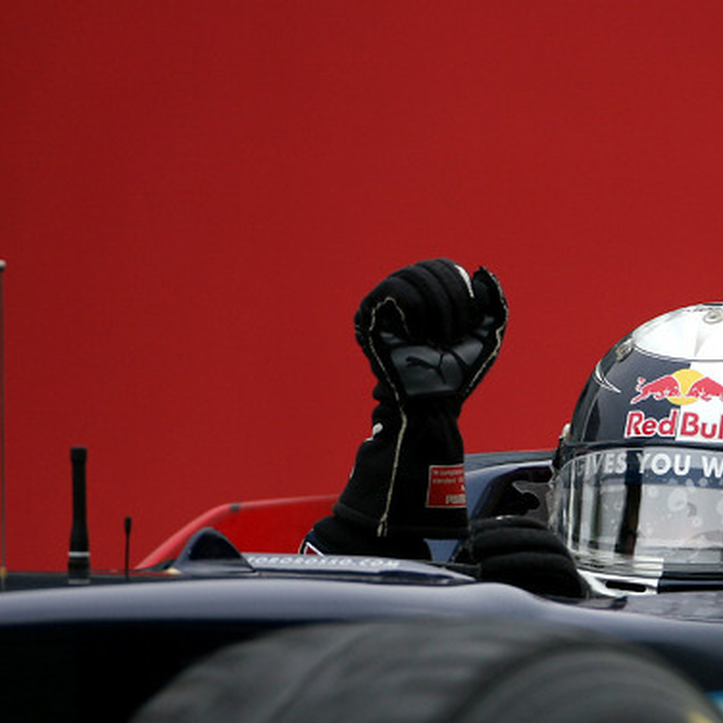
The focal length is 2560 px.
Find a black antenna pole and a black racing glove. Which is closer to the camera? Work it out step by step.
Black antenna pole: at (2, 448), depth ≈ 170.5 cm
Black racing glove: at (422, 397), depth ≈ 227.9 cm
Depths: 170.5 < 227.9
Closer: black antenna pole
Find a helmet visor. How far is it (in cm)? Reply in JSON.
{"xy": [698, 512], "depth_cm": 209.2}
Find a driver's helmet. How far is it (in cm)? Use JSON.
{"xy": [720, 452], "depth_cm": 211.5}
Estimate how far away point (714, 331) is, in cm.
225.4
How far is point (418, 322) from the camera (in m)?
2.282
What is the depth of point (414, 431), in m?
2.282
